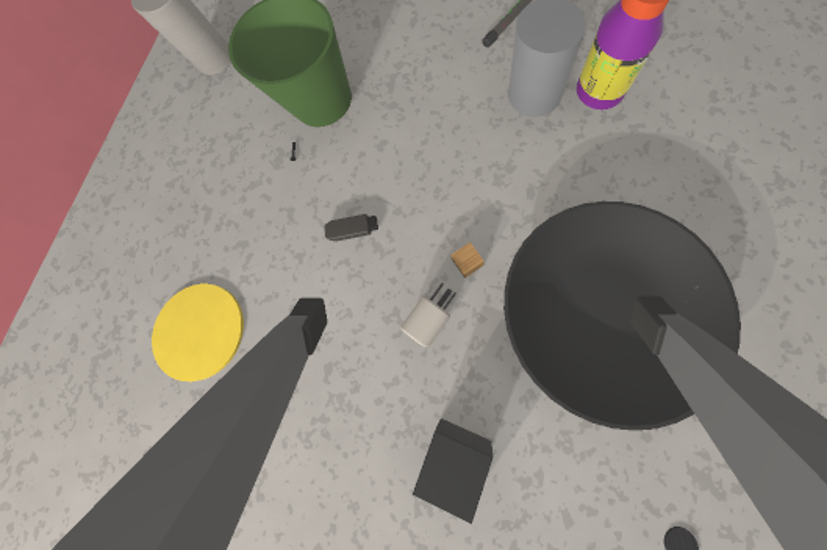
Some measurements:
Is the bowl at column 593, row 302 on the left or right of the gripper as seen in the photo? Tell me briefly. -> From what I can see, right.
Suppose you drive the end effector forward by 5.2 centimeters. Would you still come up short of the charger at column 427, row 317? True or false? -> true
Is the robot's tool lined up with the plug at column 350, row 227, allowing 5 centimeters of error? True or false? -> false
